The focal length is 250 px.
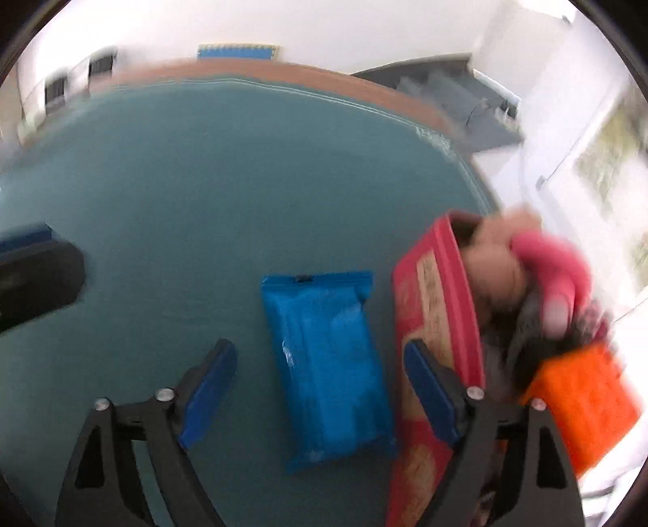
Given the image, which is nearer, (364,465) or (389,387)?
(364,465)

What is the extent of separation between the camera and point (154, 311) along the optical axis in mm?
118

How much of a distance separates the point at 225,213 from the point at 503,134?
139.2 centimetres

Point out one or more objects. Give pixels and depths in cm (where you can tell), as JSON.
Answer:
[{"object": "green mat", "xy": [161, 202], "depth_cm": 15.6}, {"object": "brown soft toy", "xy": [492, 260]}, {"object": "blue pack", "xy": [329, 364], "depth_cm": 10.6}, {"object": "red box", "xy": [429, 308], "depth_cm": 11.7}]

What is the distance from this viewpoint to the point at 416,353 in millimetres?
100

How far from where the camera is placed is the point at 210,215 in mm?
159

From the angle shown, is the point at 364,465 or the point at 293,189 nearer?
the point at 364,465

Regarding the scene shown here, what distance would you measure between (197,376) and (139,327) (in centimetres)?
6.4

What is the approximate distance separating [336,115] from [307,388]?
326 millimetres

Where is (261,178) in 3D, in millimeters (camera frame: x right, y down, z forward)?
(-47, -80, 188)

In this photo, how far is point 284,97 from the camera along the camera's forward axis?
0.290 metres

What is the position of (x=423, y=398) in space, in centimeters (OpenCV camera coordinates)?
(4.3, 4.9, 8.6)

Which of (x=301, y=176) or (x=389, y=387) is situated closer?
(x=389, y=387)

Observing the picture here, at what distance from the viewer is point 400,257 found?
177 millimetres

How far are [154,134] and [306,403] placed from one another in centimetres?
29.9

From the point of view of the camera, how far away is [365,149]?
0.248 meters

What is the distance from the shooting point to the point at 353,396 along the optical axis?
0.331 ft

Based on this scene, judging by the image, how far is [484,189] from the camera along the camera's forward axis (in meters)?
0.287
